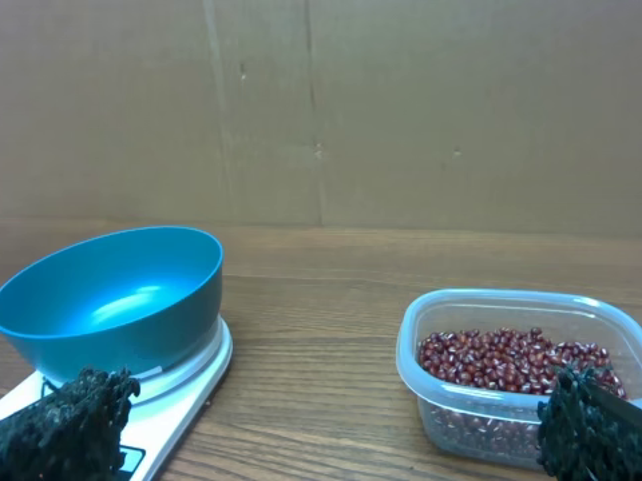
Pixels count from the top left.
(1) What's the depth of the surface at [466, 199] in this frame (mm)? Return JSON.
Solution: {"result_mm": 584}
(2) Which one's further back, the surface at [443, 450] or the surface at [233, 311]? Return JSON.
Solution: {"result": "surface at [233, 311]"}
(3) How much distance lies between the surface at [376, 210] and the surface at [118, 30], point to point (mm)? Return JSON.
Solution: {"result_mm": 445}
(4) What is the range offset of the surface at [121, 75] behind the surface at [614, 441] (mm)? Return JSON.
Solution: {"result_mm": 574}
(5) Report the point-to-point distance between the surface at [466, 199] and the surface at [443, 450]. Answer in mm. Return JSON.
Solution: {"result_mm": 375}
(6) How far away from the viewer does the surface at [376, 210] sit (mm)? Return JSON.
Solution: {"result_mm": 625}
